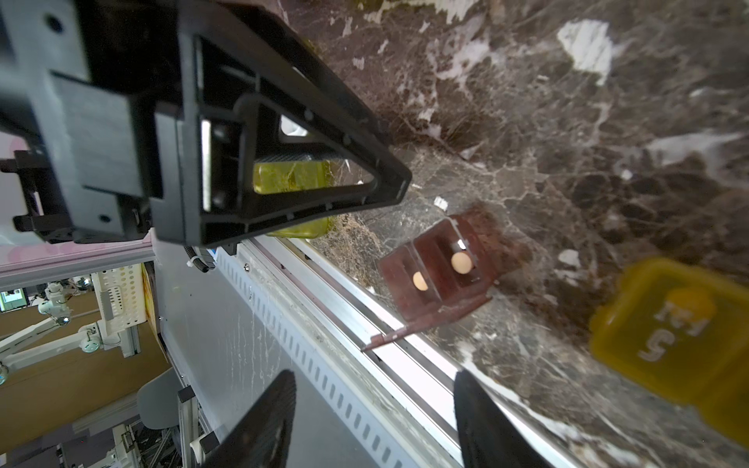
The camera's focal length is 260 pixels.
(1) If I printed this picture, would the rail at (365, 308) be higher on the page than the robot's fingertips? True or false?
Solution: True.
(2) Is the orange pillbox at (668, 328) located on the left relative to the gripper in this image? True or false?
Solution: False
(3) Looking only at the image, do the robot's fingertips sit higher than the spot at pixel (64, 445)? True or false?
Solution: True.
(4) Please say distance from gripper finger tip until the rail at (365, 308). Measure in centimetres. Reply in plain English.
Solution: The straight-line distance between the gripper tips and the rail at (365, 308) is 11.0 cm.
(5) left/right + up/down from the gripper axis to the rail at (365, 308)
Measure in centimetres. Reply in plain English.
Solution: To center the rail at (365, 308) on the tool axis, the gripper moves 0.6 cm left and 5.2 cm down.
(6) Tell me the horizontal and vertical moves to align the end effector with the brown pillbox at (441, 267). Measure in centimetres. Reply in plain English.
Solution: For a straight-on approach to the brown pillbox at (441, 267), shift the end effector 3.5 cm right and 1.3 cm up.
